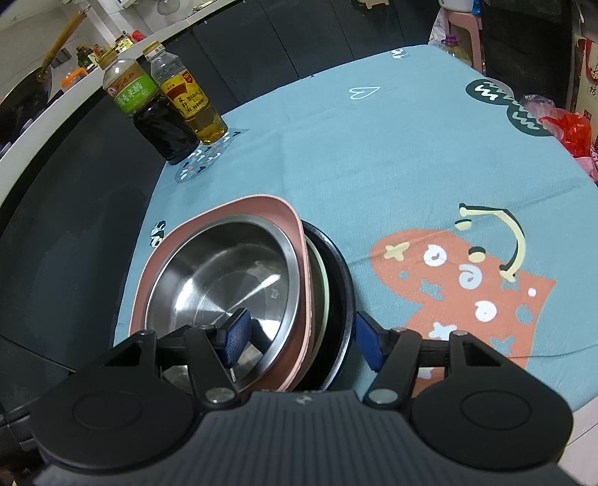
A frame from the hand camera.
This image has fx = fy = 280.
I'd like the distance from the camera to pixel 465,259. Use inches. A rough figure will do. around 7 in
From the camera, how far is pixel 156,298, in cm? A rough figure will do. around 17 cm
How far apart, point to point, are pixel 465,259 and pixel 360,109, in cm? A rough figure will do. around 24 cm
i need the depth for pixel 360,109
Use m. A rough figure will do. around 0.32 m
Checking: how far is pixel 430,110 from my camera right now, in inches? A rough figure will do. around 11 in
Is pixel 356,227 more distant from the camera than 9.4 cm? yes
